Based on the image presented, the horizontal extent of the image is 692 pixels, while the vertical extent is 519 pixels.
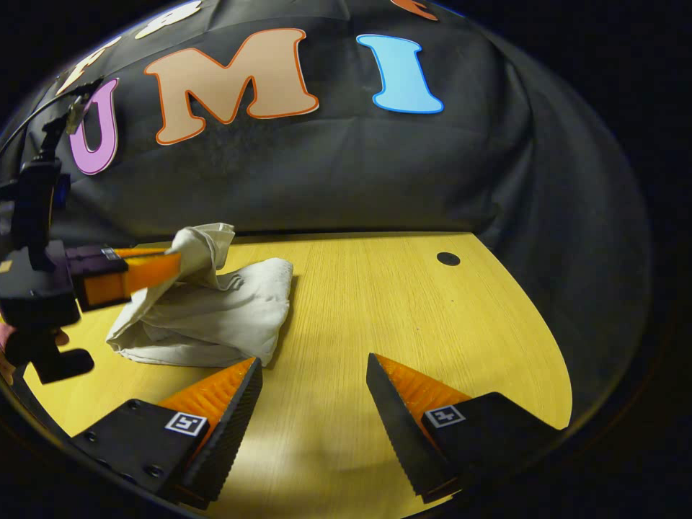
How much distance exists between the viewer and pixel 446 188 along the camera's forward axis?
490mm

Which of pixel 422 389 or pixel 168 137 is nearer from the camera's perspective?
pixel 422 389

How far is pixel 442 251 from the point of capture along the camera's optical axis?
1.703ft

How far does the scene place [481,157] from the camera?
437mm

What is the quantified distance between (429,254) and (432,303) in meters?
0.175

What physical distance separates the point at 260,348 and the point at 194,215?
42.6 cm

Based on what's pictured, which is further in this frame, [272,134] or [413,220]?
[413,220]

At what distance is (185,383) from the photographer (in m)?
0.220

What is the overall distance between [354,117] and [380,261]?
0.343 meters

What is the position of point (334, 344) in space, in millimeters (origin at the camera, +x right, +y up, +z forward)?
(-12, -134, 300)

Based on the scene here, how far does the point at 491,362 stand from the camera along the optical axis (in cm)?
25.9

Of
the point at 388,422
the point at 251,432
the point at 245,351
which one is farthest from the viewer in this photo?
the point at 245,351

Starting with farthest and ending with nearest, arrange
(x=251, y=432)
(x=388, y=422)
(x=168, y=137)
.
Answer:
(x=168, y=137) > (x=251, y=432) > (x=388, y=422)

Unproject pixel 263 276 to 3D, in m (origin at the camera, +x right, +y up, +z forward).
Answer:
(-0.132, -0.031, 0.352)

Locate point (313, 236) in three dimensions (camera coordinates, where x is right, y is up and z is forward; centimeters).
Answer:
(-8.3, 6.8, 58.1)

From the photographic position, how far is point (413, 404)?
0.089 metres

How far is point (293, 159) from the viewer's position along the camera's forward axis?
42.6 cm

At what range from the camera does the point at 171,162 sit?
363 mm

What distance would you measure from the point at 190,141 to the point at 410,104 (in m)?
0.474

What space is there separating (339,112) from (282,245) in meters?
0.372

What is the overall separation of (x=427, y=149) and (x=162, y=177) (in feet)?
1.991

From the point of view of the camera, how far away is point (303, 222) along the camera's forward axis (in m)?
0.529
